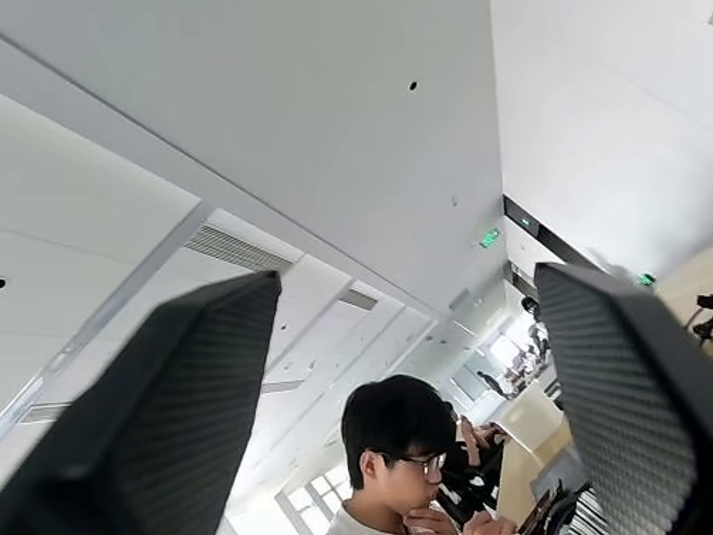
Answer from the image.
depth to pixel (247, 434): 8 centimeters
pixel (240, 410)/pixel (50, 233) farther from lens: pixel (50, 233)
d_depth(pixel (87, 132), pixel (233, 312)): 106 centimeters
